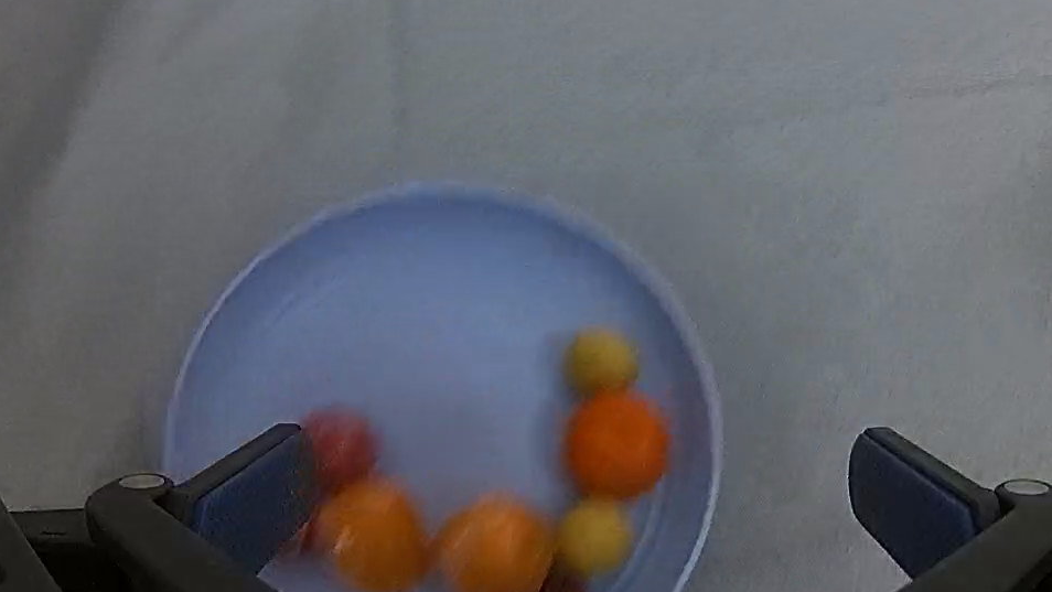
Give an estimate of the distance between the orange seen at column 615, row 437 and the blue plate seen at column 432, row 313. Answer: ~0.09 m
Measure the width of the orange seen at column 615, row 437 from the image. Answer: ~0.03 m
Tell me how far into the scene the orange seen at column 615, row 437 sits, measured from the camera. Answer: ~0.27 m
